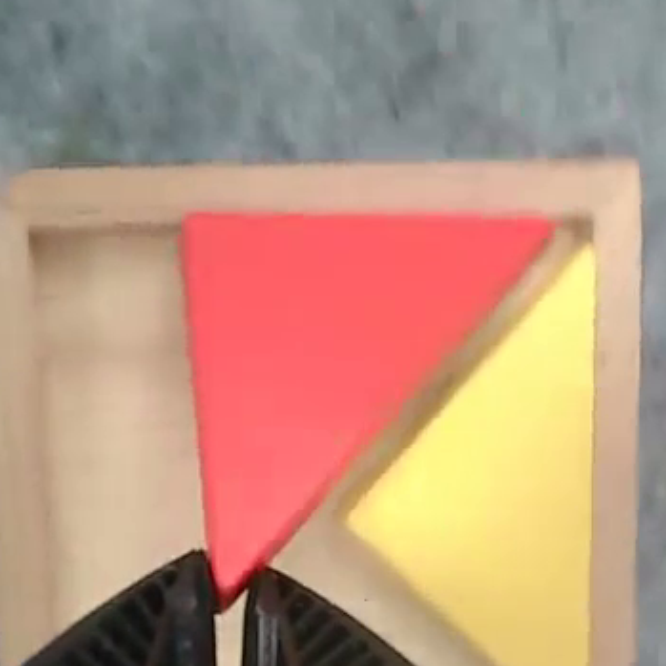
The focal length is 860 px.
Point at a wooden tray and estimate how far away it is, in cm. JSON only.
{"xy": [88, 430], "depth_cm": 15.7}
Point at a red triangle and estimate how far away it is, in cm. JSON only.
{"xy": [321, 315], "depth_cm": 14.2}
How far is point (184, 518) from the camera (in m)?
0.162
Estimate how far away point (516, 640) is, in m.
0.168
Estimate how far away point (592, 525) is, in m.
0.169
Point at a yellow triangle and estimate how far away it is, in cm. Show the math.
Position in the image: (478, 514)
Endpoints: (371, 488), (591, 492)
Span in the image = √((591 - 371)² + (492 - 488)²) = 220 px
True span ≈ 4.4 cm
Depth = focal length × true span / span in the image = 860 × 4.4 / 220 = 17.2 cm
